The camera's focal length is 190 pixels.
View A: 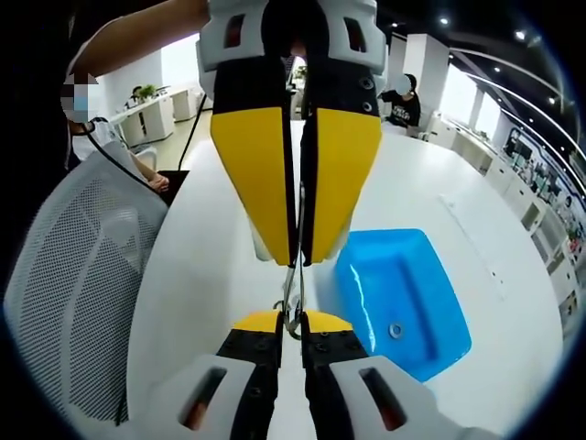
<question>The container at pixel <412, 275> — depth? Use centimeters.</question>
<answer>21.7 cm</answer>
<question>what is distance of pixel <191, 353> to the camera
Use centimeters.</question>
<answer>14.1 cm</answer>
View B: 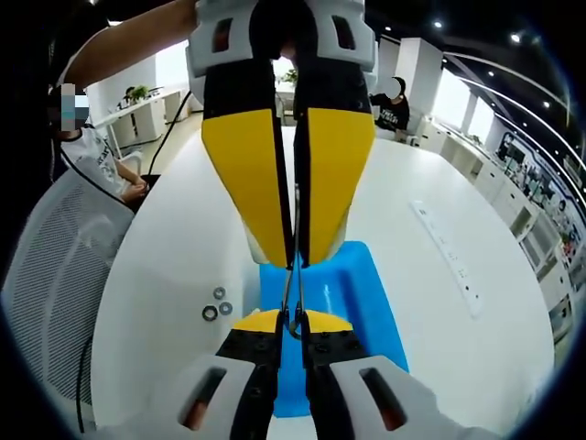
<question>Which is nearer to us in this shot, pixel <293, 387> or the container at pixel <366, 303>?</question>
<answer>pixel <293, 387></answer>
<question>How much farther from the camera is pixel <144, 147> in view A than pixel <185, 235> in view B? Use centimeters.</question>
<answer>197.0 cm</answer>
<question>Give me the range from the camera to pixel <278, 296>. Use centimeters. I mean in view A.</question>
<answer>19.9 cm</answer>
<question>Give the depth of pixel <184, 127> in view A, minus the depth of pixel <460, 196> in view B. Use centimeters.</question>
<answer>230.6 cm</answer>
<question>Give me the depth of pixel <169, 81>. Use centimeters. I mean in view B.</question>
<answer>261.6 cm</answer>
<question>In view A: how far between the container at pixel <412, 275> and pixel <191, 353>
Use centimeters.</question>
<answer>27.7 cm</answer>
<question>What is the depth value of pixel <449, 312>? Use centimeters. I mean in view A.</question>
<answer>14.6 cm</answer>
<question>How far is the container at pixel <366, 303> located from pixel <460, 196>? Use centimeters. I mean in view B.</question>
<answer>59.5 cm</answer>
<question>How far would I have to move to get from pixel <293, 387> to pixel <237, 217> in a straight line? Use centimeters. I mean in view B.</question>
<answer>25.3 cm</answer>
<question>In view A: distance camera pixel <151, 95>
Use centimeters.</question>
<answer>206.5 cm</answer>
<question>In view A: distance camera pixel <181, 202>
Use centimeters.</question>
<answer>29.3 cm</answer>
